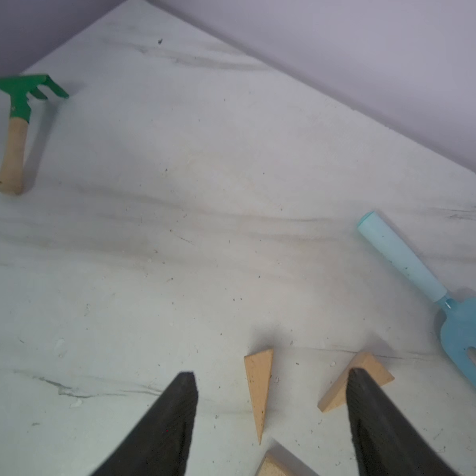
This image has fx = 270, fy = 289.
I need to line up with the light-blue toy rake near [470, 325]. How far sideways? right: 7.6 in
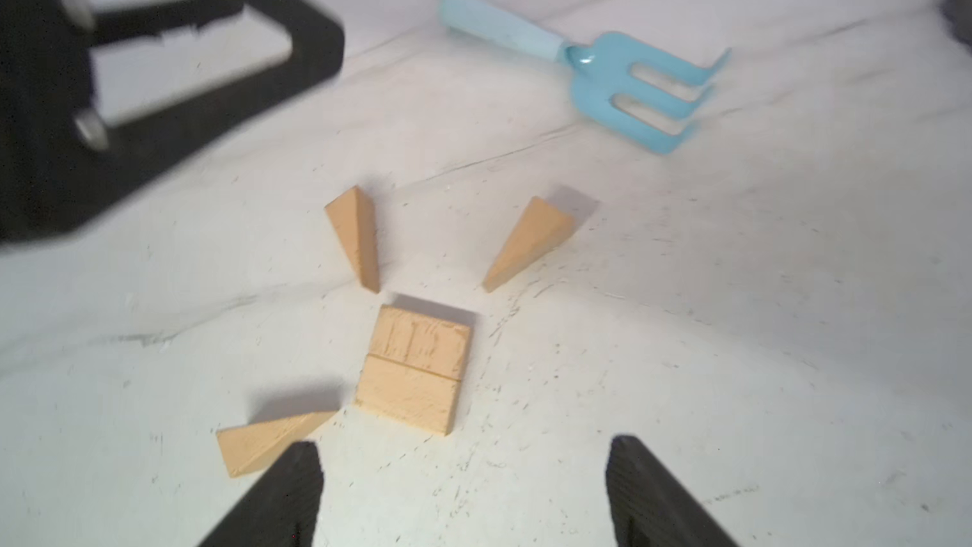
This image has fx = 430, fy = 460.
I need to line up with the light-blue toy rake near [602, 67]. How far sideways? right: 4.0 in
